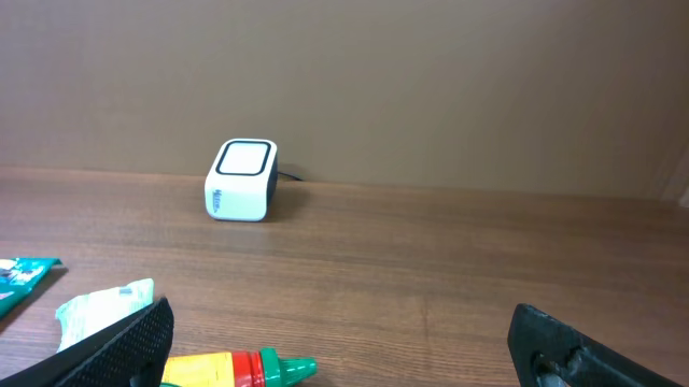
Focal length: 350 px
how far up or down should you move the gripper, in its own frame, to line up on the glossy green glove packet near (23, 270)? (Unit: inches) 6.2 inches down
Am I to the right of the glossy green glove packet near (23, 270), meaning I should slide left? yes
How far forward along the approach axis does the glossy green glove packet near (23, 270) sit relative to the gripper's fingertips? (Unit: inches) 8.9 inches
